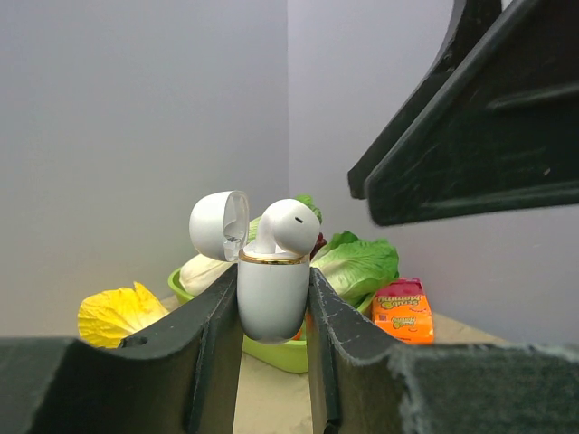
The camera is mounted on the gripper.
What depth would a depth sensor at the camera report for the spot at pixel (x=71, y=122) in metres? Round it. Reply in plain English. Answer: Roughly 0.55 m.
Find the distance between the spot at pixel (x=296, y=383) and the camera. In metres, please. Round it. Reply in plain English. Answer: Approximately 0.52 m.
Is it the case that the spot at pixel (x=307, y=111) is closer to the camera than the spot at pixel (x=77, y=182)? Answer: No.
What's the depth of the spot at pixel (x=128, y=149) in this frame in metres? Round it. Reply in plain English. Answer: 0.62 m from the camera.
Let me know the depth of the spot at pixel (x=80, y=269). In metres, please. Round it. Reply in plain English. Answer: That's 0.60 m.
What's the length of the vector from the spot at pixel (x=71, y=122) to the spot at pixel (x=128, y=149) in metres? Round it. Reply in plain English. Answer: That's roughly 0.10 m.
what is distance between the spot at pixel (x=77, y=182) and the spot at pixel (x=80, y=269)
In metres, please. Round it. Reply in plain English. Answer: Somewhere around 0.15 m.
